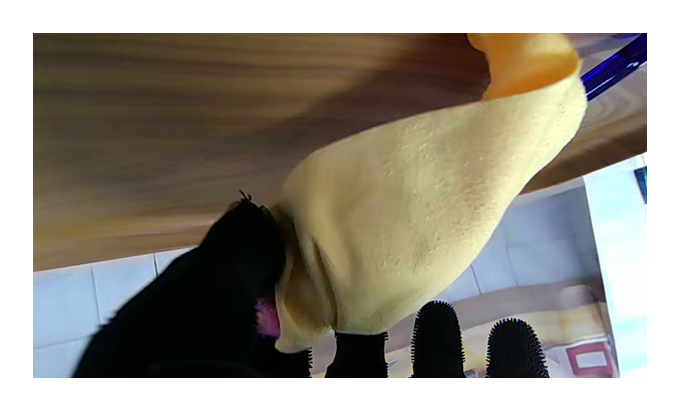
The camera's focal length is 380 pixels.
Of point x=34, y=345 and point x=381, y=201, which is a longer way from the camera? Point x=34, y=345.
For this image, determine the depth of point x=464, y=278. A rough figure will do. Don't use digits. Forty-five centimetres.
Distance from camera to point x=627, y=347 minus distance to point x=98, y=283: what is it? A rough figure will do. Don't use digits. Six centimetres.
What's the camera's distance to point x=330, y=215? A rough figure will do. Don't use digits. Nine centimetres.
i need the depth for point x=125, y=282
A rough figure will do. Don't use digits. Thirty-three centimetres.
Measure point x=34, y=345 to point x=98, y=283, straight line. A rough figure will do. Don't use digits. Seven centimetres.
